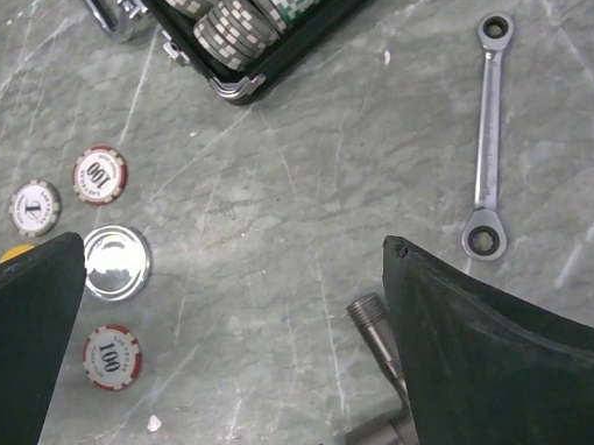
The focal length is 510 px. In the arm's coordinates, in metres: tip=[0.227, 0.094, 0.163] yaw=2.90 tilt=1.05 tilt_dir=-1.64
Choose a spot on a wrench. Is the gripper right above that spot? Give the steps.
Wrench: at (482, 239)
Going straight down, the gripper lands at: (318, 252)
Gap right in the picture ≈ 0.090 m
Gap up in the picture ≈ 0.006 m
Picture right, in the arm's axes = (cos(yaw), sin(yaw)) = (cos(2.90), sin(2.90)) = (-0.971, 0.239)
Picture up, in the arm's axes = (-sin(yaw), cos(yaw)) = (-0.239, -0.971)
Move = gap right × picture right + gap up × picture up = 0.090 × (-0.971, 0.239) + 0.006 × (-0.239, -0.971) = (-0.089, 0.016) m
Target = tip + move = (0.227, 0.094) + (-0.089, 0.016) = (0.138, 0.110) m
Length of the move = √((-0.089)² + 0.016²) = 0.090 m
Lined up (within 0.02 m)? 0.090 ≥ 0.02, so no
